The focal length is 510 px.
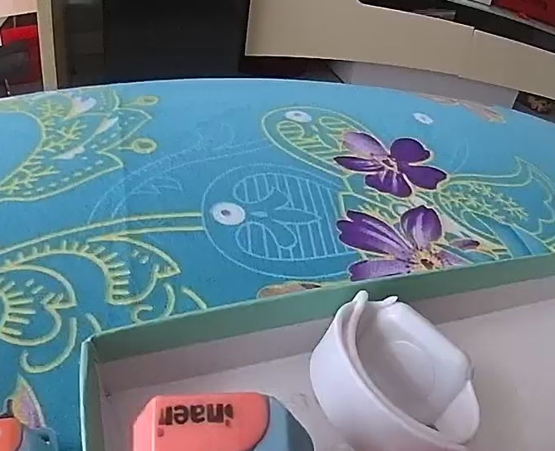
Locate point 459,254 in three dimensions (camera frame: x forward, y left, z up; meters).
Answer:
(0.243, -0.090, -0.011)

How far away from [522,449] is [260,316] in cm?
11.0

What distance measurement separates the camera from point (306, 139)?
0.29 meters

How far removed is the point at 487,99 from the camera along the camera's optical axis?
157.0 centimetres

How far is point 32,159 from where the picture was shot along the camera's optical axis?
241mm

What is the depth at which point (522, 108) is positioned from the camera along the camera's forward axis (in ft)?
5.51

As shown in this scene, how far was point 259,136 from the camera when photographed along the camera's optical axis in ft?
0.93

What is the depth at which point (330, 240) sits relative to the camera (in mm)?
231

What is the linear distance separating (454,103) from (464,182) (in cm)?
11.1

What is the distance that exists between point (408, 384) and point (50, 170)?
7.54 inches

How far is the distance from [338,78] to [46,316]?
4.683 feet

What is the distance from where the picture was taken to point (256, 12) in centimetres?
116.2

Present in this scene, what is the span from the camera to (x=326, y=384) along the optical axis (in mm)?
140

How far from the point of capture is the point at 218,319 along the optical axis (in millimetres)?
156

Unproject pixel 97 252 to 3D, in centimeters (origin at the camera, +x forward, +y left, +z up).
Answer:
(20.2, 7.4, -1.0)

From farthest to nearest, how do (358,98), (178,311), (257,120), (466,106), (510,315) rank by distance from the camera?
(466,106) → (358,98) → (257,120) → (510,315) → (178,311)

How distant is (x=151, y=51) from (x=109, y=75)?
0.11 meters

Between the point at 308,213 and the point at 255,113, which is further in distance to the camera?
the point at 255,113

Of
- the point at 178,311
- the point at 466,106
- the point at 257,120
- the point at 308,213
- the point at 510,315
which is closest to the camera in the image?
the point at 178,311

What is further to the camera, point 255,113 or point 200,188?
point 255,113

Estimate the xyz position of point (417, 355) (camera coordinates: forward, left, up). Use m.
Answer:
(0.154, -0.045, -0.040)

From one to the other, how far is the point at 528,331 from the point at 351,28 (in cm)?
118.5

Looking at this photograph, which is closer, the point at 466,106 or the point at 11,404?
the point at 11,404
